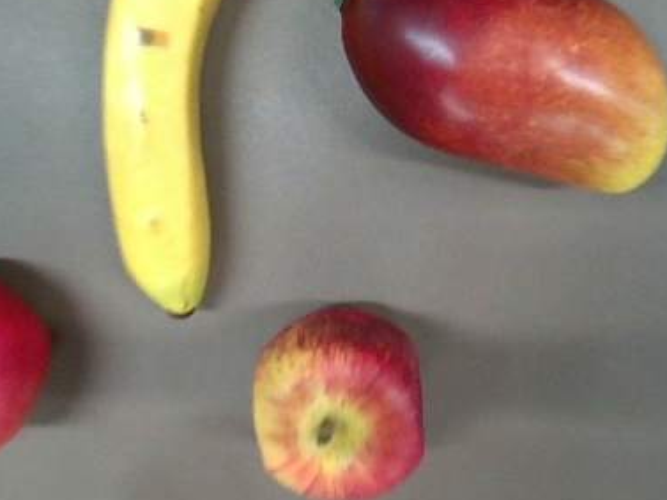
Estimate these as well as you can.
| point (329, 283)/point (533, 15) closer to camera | Point (533, 15) |
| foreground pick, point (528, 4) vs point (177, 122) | Point (528, 4) |
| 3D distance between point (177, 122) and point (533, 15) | 13 cm |
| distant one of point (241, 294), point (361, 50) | Point (241, 294) |
